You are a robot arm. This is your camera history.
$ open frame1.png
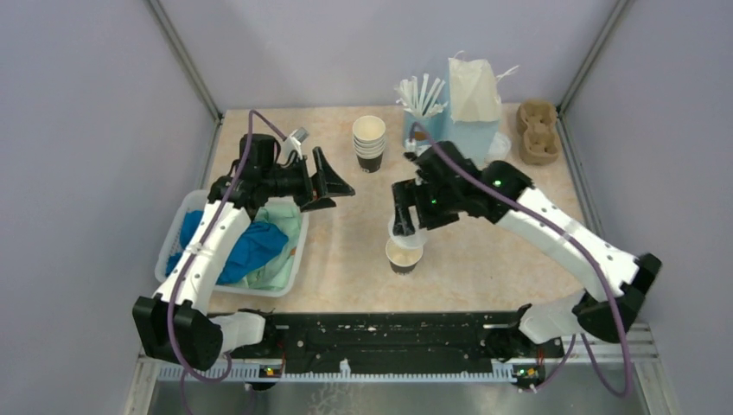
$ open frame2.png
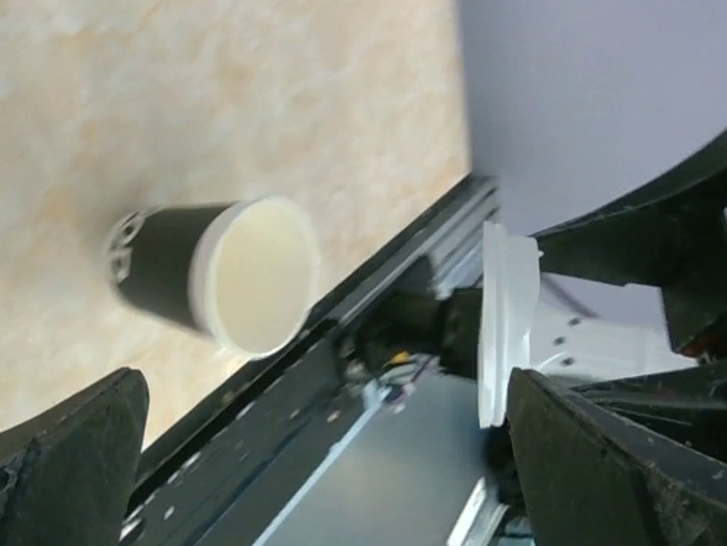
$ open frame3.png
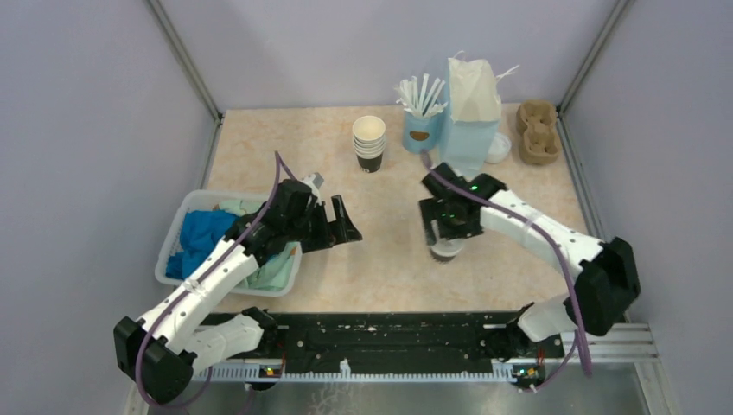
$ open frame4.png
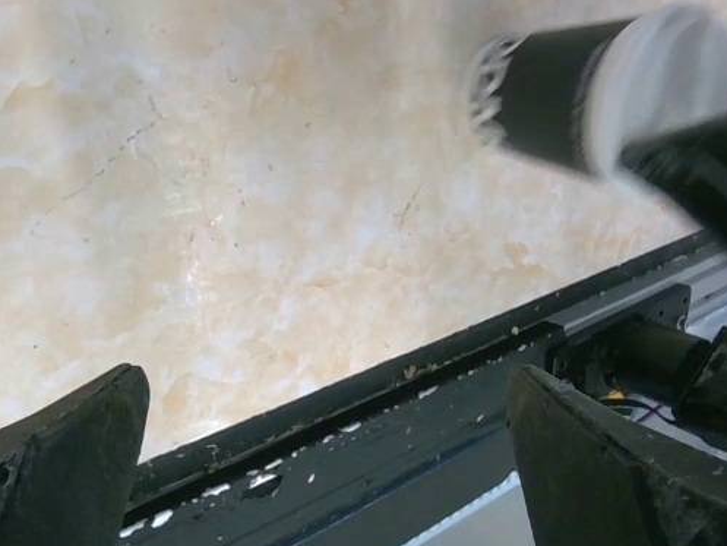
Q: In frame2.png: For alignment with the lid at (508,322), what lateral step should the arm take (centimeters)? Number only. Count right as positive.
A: 7.0
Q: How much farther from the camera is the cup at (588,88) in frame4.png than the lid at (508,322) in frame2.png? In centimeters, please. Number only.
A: 4.3
